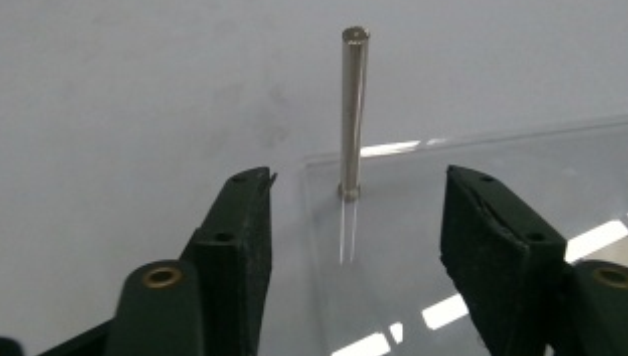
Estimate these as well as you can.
**which is nearer, the thin metal pin at [353, 107] or point [210, 119]**
the thin metal pin at [353, 107]

**Now find how far the thin metal pin at [353, 107] is from point [375, 234]. Round it.**
around 5 centimetres

**What's the range from the camera to point [375, 234]? Round it.**
around 15 centimetres

**Point [27, 143] closer than 10 centimetres to the lens?**
no

**the camera and point [624, 184] less than 6.7 centimetres apart?**
no

**Work out how far point [71, 175] is from the camera's viewpoint. Round it.**
around 17 centimetres

